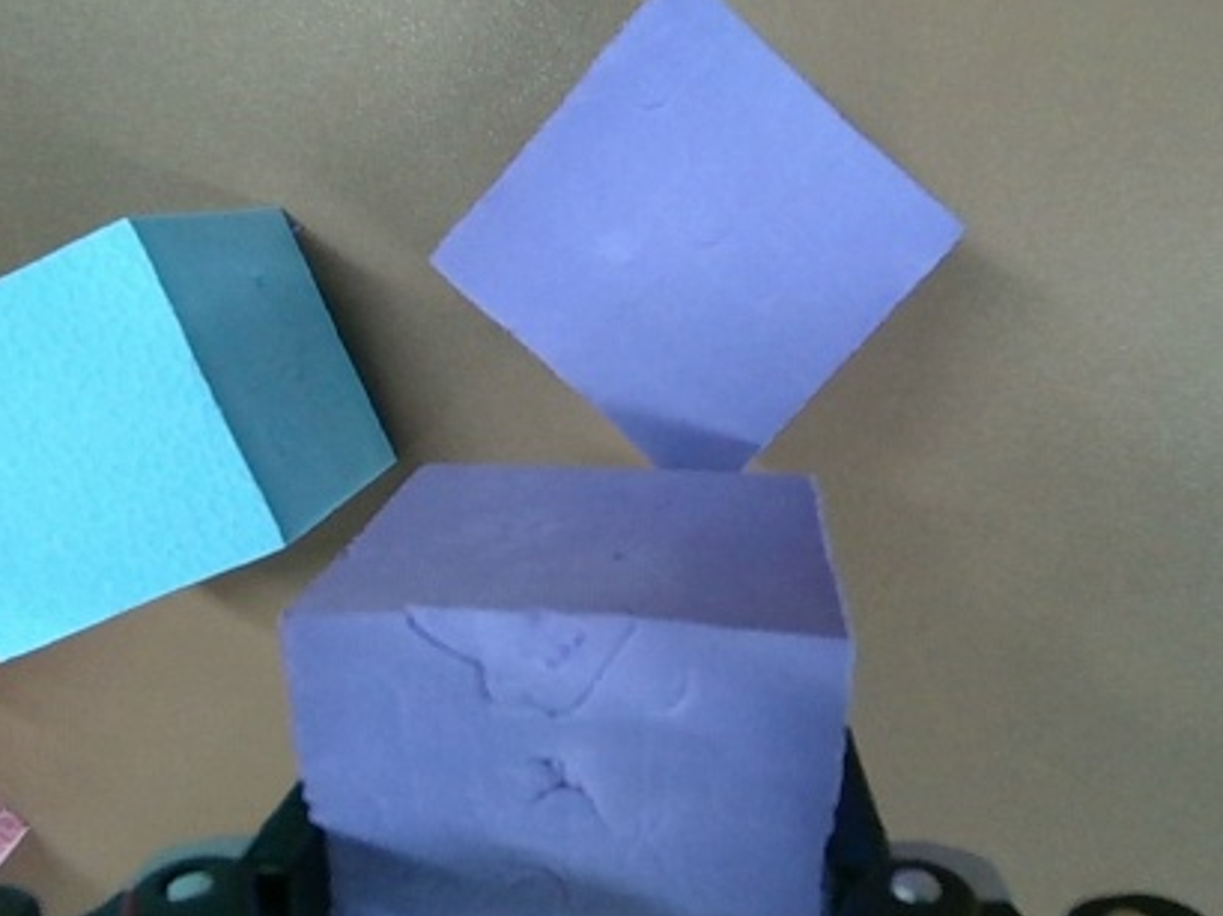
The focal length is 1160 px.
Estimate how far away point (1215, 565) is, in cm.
24.4
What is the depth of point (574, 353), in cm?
18.4
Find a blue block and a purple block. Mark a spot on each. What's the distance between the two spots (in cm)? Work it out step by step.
Blue block: at (111, 428), depth ~ 19.1 cm
Purple block: at (696, 237), depth ~ 17.9 cm
Gap in the image plane ~ 10.1 cm
Depth gap = 19.1 - 17.9 = 1.2 cm
Distance = sqrt(gap in the image plane**2 + depth gap**2) = sqrt(10.1**2 + 1.2**2) = 10.2 cm
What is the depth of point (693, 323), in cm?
18.1
